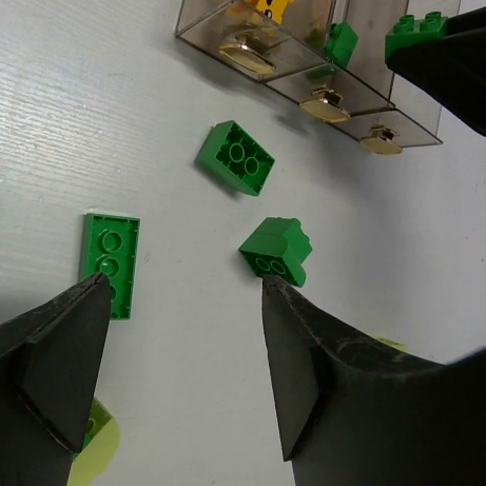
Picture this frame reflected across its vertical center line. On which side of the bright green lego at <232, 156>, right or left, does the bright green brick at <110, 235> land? Right.
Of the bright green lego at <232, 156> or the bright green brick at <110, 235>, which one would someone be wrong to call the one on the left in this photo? The bright green lego.
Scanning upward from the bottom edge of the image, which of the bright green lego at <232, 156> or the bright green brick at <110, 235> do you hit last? The bright green lego.
